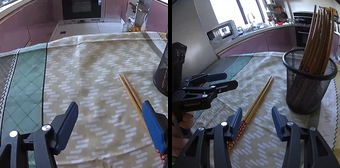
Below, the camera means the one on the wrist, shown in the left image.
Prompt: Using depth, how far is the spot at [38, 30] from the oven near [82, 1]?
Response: The estimated distance from the oven near [82, 1] to the spot at [38, 30] is 125cm.

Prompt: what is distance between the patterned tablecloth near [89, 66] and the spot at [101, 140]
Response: The vector from the patterned tablecloth near [89, 66] to the spot at [101, 140] has a length of 15cm.

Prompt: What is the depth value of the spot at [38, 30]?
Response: The distance between the camera and the spot at [38, 30] comes out to 120cm.

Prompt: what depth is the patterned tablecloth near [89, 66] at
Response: The estimated depth of the patterned tablecloth near [89, 66] from the camera is 25cm.

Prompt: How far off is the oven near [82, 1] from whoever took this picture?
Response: Seen from the camera, the oven near [82, 1] lies at a depth of 189cm.

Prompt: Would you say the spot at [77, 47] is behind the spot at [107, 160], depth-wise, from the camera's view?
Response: Yes

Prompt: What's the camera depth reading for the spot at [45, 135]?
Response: The camera sees the spot at [45, 135] at a depth of 7cm.

